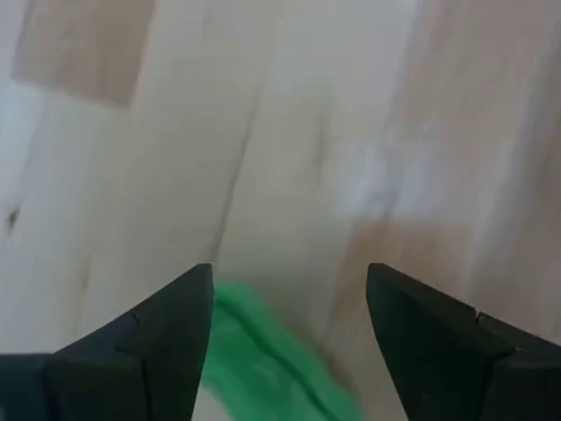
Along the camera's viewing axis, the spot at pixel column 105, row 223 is 5 in out.
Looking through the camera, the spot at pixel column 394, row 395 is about 5 in away.
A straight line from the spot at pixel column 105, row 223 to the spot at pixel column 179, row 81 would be 2 in long.
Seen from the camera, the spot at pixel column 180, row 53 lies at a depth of 5 in.
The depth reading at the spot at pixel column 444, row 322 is 3 in.
